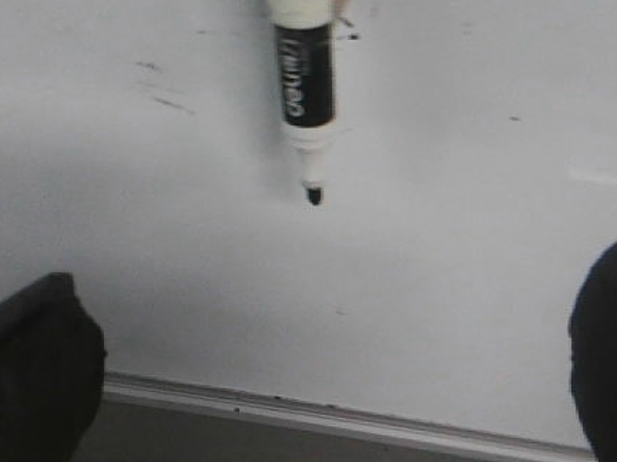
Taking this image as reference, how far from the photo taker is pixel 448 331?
27.4cm

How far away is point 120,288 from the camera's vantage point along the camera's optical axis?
0.914 ft

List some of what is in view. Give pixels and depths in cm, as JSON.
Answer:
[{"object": "whiteboard", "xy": [564, 46], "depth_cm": 19.3}, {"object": "uncapped black-and-white marker", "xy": [301, 17], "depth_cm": 16.7}]

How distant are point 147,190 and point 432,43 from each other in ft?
0.362

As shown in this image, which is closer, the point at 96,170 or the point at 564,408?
the point at 96,170

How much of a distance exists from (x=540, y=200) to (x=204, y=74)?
11.6cm

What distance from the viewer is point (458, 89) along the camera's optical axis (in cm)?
20.6

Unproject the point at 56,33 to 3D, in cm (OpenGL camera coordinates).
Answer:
(-7.5, 5.9, -20.8)

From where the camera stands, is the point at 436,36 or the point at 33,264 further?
the point at 33,264

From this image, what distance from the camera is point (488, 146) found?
0.714ft

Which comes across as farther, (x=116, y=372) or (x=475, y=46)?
(x=116, y=372)

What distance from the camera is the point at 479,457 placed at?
311mm

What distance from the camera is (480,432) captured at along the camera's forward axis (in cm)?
31.0

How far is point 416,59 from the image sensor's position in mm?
201

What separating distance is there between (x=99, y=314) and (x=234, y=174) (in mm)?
94

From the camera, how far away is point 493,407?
29.9 centimetres

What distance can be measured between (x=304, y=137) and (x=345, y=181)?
48 millimetres

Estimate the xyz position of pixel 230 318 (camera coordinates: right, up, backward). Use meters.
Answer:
(-0.031, -0.034, -0.284)
